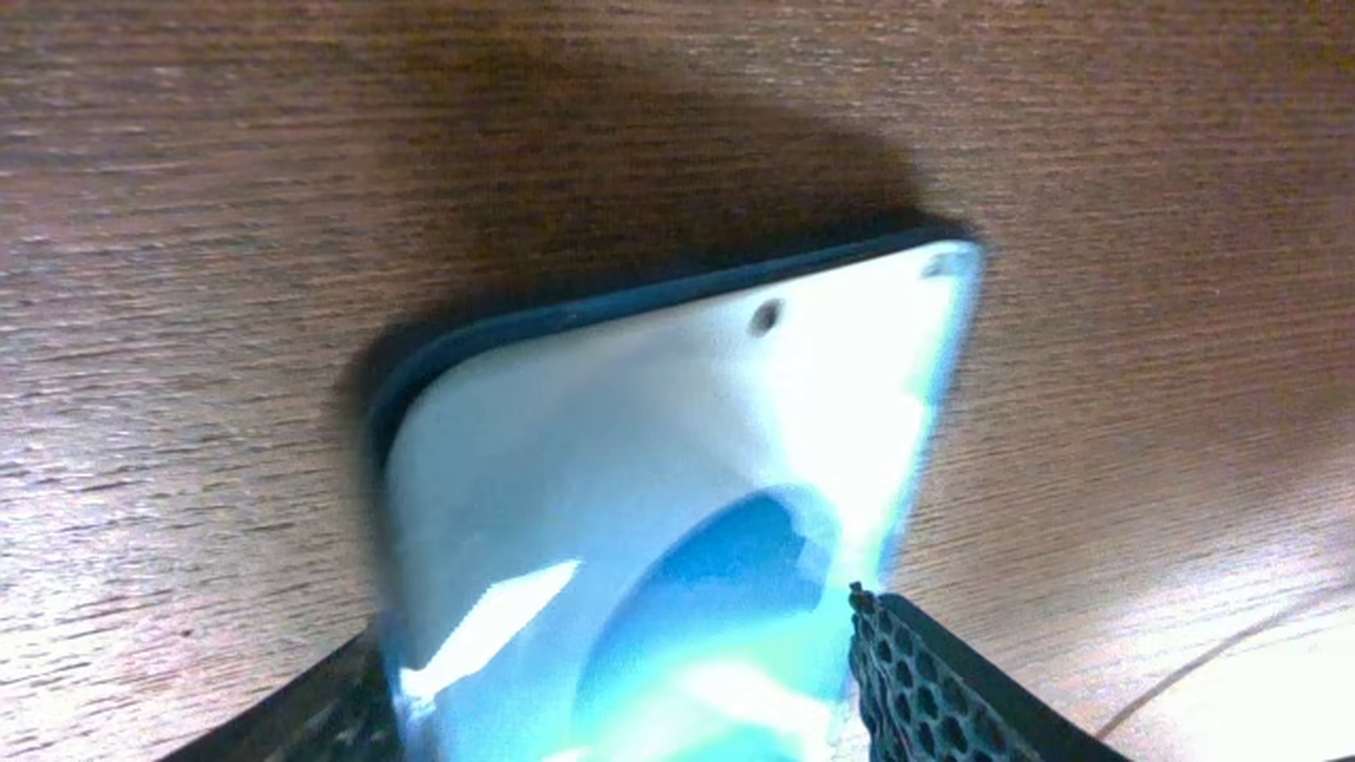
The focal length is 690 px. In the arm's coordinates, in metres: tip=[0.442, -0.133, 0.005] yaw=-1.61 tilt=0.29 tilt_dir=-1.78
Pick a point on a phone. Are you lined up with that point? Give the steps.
Phone: pixel (646, 445)
Spot straight below the gripper: (667, 616)
Offset right in the picture ≈ -0.002 m
Offset up in the picture ≈ 0.029 m
Picture right, in the arm's axes = (cos(yaw), sin(yaw)) = (cos(-1.61), sin(-1.61)) = (-0.039, -0.999)
Picture up, in the arm's axes = (-sin(yaw), cos(yaw)) = (0.999, -0.039)
Move = offset right × picture right + offset up × picture up = -0.002 × (-0.039, -0.999) + 0.029 × (0.999, -0.039) = (0.029, 0.001) m
Target = tip + move = (0.442, -0.133) + (0.029, 0.001) = (0.471, -0.132) m
Distance to move = √(0.029² + 0.001²) = 0.029 m
Lined up (within 0.02 m)? 0.029 ≥ 0.02, so no
